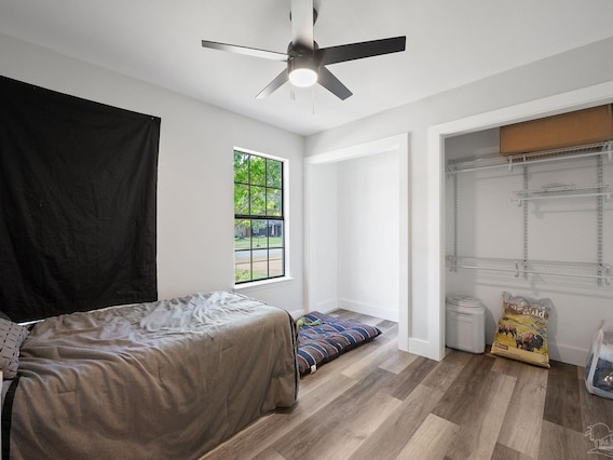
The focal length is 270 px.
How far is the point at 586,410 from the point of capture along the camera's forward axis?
1.95 m

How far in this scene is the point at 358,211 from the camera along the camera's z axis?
4.36 m

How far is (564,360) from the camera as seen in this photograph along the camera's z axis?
8.66 ft

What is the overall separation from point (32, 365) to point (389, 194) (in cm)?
385

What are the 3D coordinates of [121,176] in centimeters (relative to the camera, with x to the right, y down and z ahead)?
(-159, -46, 231)

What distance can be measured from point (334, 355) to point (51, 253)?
8.33 feet

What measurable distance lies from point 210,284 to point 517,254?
10.6ft

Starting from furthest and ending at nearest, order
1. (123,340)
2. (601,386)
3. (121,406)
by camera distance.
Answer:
(601,386) > (123,340) > (121,406)

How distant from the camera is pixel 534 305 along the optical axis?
2.75m

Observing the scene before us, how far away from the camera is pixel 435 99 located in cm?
273

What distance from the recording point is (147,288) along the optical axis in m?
2.43

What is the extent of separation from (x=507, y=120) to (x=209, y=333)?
9.40 ft

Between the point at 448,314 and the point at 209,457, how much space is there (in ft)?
8.32

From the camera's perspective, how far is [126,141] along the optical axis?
2331 millimetres

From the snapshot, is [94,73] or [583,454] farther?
[94,73]

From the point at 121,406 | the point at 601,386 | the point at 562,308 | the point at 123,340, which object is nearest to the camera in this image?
the point at 121,406

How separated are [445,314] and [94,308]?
3290mm

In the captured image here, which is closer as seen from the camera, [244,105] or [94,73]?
[94,73]

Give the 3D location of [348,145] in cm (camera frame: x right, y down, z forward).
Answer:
(51, -106, 344)

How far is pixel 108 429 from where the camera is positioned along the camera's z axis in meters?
1.28

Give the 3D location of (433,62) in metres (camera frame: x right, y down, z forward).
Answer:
(1.01, -1.34, 2.22)

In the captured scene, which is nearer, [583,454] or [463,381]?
[583,454]

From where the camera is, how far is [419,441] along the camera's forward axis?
66.9 inches
